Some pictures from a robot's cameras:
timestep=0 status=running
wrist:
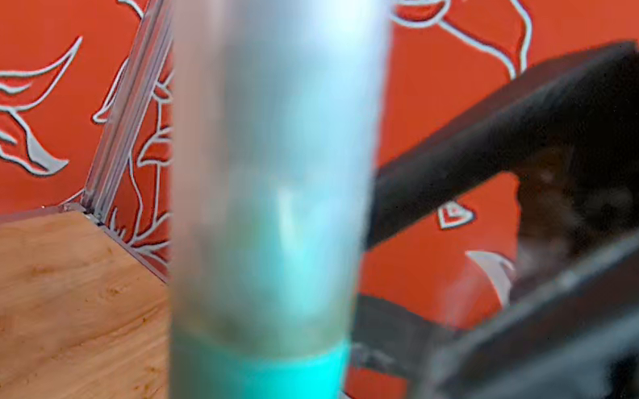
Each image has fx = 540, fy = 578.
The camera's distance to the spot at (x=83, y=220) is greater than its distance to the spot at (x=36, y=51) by 12.4 cm.
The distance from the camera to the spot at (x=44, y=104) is 63.7 cm.
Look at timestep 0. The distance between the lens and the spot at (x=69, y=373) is 46.6 cm.
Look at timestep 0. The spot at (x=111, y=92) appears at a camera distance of 74.0 cm.
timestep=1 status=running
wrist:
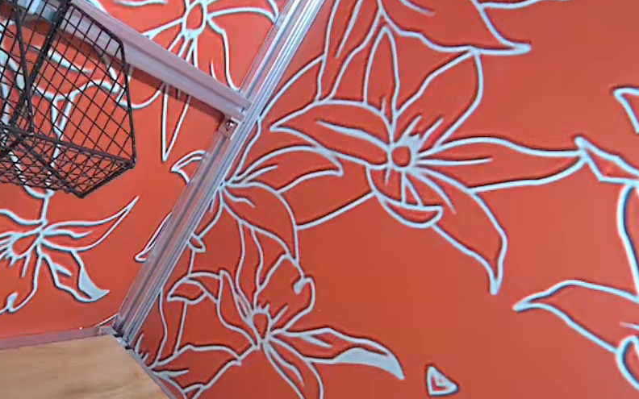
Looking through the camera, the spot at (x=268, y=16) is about 80.3 cm away.
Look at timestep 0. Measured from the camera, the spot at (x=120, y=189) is 79.7 cm away.
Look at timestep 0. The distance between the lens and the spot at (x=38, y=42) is 58.7 cm.
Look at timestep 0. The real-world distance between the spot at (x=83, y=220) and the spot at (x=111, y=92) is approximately 17.1 cm.
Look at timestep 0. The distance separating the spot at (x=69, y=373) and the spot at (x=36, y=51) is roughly 34.5 cm.
